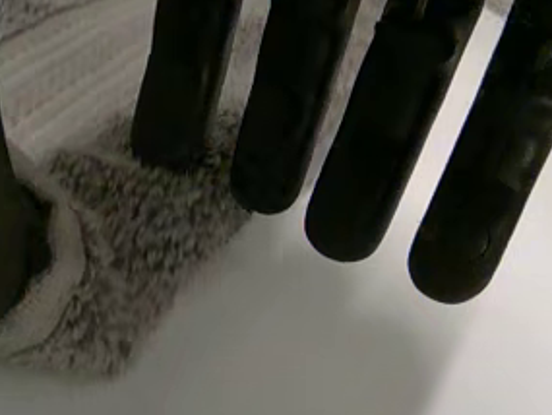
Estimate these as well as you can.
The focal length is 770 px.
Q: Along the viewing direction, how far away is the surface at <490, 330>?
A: The surface at <490, 330> lies at roughly 28.1 cm from the camera.
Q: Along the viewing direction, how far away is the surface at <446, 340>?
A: The surface at <446, 340> lies at roughly 26.6 cm from the camera.
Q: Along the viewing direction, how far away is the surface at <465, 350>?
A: The surface at <465, 350> lies at roughly 26.8 cm from the camera.
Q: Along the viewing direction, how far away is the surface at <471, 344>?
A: The surface at <471, 344> lies at roughly 27.1 cm from the camera.
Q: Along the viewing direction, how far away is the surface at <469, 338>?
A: The surface at <469, 338> lies at roughly 27.3 cm from the camera.
